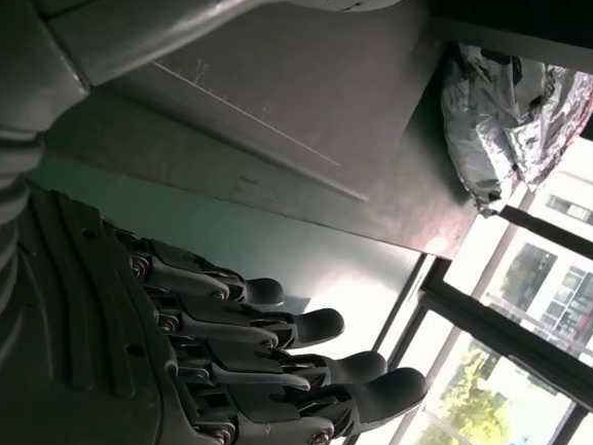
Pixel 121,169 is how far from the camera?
26.3 centimetres
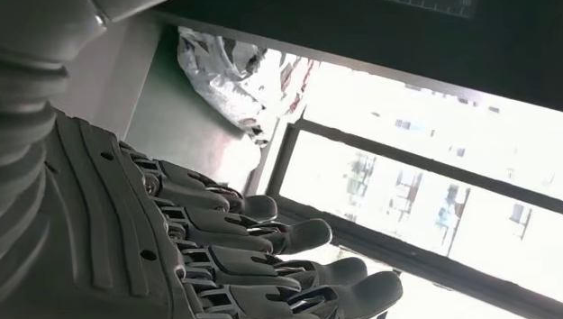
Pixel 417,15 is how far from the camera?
30.0 centimetres
